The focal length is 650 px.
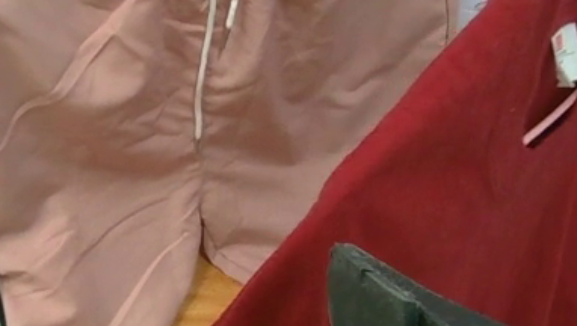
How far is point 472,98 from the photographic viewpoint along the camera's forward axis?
0.198m

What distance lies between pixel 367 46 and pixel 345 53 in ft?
0.077

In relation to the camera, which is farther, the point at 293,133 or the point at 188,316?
the point at 293,133

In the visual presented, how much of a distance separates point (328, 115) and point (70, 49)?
0.297m

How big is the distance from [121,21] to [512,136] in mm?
316

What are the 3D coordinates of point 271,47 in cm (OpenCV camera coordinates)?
(-1.7, -9.8, 56.2)

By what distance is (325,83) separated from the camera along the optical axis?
64.8cm

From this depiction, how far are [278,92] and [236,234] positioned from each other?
0.153 metres

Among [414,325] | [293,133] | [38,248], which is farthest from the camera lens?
[293,133]

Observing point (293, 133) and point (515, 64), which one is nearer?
point (515, 64)

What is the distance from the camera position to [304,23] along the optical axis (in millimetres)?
573

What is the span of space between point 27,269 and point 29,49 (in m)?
0.181

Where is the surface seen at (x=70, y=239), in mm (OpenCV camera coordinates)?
(-185, 65, 528)

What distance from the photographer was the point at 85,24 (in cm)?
46.7

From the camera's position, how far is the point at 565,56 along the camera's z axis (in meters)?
0.297

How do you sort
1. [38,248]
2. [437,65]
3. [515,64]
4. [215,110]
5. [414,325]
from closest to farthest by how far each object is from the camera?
[414,325] → [437,65] → [515,64] → [38,248] → [215,110]

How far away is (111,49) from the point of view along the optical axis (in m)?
0.482

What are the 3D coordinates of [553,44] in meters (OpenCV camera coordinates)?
(0.104, -0.048, 0.288)

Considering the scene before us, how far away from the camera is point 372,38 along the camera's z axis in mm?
632

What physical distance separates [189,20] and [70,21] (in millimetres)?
97

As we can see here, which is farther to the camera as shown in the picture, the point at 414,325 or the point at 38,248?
the point at 38,248

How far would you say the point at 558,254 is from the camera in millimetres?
443

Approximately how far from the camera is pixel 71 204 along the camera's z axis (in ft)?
1.752
